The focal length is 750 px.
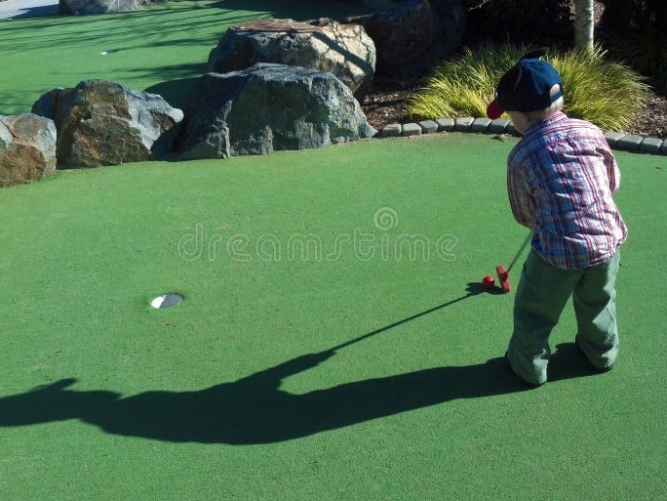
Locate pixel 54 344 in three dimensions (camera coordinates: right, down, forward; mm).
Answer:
(-1479, 496, 3954)

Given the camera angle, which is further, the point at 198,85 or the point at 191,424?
the point at 198,85

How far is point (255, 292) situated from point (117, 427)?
4.12 ft

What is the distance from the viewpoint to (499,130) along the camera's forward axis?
21.8 feet

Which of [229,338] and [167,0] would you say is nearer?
[229,338]

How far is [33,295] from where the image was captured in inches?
174

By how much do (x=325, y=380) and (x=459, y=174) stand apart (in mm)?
2750

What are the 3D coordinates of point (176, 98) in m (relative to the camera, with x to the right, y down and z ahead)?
(-1.66, -1.62, 7.89)

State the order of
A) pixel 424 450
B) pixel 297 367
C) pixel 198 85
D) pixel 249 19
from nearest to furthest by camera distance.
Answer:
1. pixel 424 450
2. pixel 297 367
3. pixel 198 85
4. pixel 249 19

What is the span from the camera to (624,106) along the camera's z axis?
689cm

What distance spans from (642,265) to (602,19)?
214 inches

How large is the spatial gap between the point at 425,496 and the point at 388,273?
1777 mm

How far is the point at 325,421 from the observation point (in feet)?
10.9

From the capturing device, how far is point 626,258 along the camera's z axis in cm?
452

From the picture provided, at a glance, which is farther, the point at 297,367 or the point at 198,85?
the point at 198,85

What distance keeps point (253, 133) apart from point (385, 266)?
2.36 m

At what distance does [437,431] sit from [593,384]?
0.80 m

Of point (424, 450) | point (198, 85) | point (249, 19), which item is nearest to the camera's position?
point (424, 450)

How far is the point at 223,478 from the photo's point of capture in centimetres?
304

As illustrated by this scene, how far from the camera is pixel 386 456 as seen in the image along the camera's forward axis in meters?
3.11

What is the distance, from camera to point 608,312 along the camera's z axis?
3.30 meters

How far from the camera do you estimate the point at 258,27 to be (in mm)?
7656

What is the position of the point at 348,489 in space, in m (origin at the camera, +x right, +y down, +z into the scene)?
(0.06, 0.94, 2.95)
